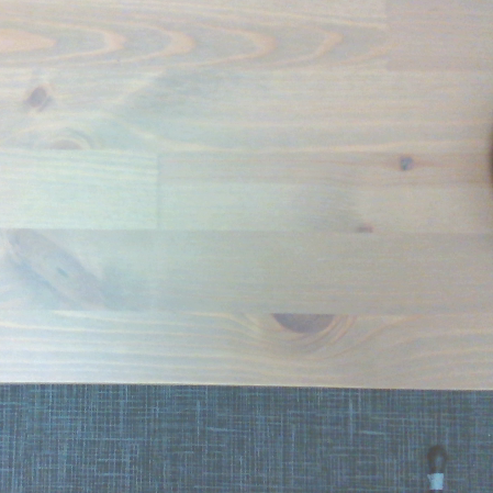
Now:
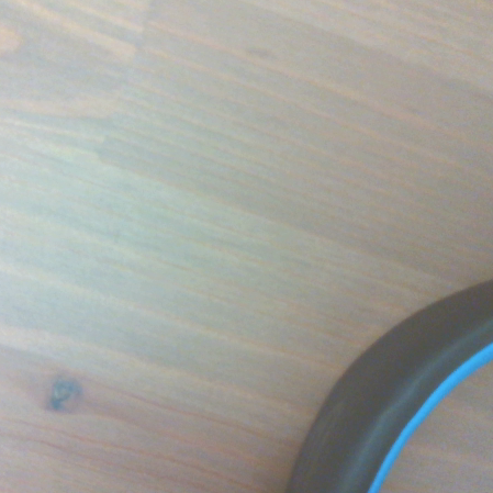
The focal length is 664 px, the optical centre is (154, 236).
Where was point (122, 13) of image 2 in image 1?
[377, 11]
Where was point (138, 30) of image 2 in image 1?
[386, 15]
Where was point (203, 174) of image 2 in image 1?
[431, 62]
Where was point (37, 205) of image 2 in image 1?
[370, 97]
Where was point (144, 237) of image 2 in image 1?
[416, 95]
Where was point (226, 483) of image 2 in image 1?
[484, 181]
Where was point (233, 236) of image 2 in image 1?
[452, 83]
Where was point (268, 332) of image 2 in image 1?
[480, 116]
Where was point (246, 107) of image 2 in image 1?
[439, 30]
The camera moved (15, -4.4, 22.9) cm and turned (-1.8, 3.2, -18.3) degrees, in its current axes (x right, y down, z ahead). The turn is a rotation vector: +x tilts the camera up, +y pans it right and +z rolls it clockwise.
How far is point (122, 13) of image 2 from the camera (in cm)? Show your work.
Same point in image 1: (377, 11)
Lens distortion: small
Without the rotation = (377, 11) rotated by (1.8, -3.2, 18.3) degrees = (400, 68)
Parallax in x = 400 − 122 = 278 px
Pixels from centre = 400 − 154 = 246 px
Depth = (focal length × move right − pixels from centre × move ahead) ÷ parallax = (664 × 15 − 246 × 22.9) ÷ 278 = (9960 − 5633.4) ÷ 278 = 4326.6 ÷ 278 = 15.6 cm
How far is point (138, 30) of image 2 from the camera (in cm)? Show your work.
Same point in image 1: (386, 15)
Lens distortion: small
Without the rotation = (386, 15) rotated by (1.8, -3.2, 18.3) degrees = (407, 74)
Parallax in x = 407 − 138 = 269 px
Pixels from centre = 407 − 154 = 253 px
Depth = (focal length × move right − pixels from centre × move ahead) ÷ parallax = (664 × 15 − 253 × 22.9) ÷ 269 = (9960 − 5793.7) ÷ 269 = 4166.3 ÷ 269 = 15.5 cm
